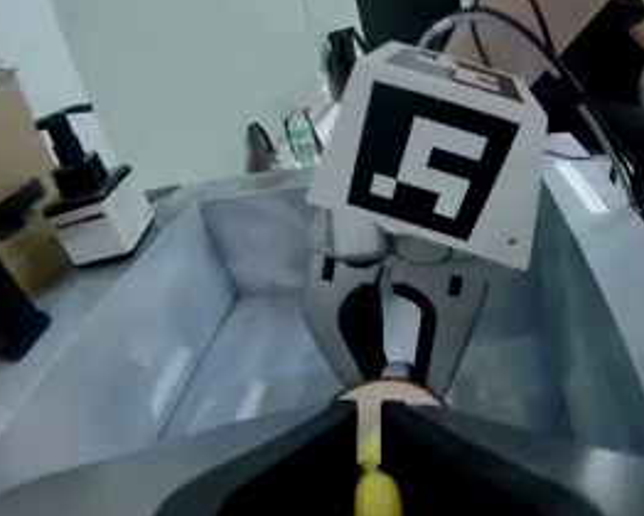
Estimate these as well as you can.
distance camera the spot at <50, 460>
214 millimetres
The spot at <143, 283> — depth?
315 millimetres
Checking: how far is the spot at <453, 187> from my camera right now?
125 millimetres
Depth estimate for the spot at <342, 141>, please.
129 millimetres
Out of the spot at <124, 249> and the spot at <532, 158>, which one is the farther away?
the spot at <124, 249>
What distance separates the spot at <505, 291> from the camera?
328 millimetres
